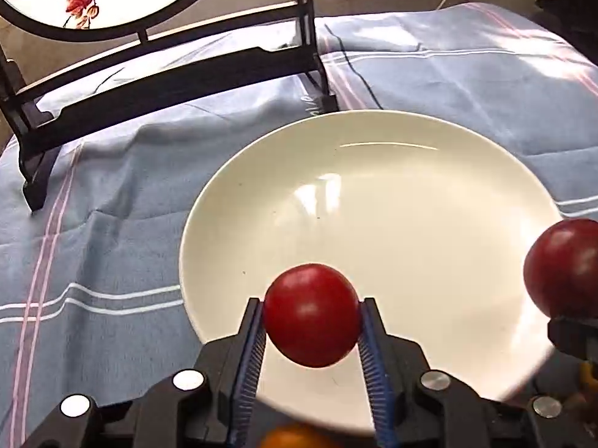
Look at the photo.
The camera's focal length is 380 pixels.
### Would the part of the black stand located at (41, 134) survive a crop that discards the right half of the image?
yes

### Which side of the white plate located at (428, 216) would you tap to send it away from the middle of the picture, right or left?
left

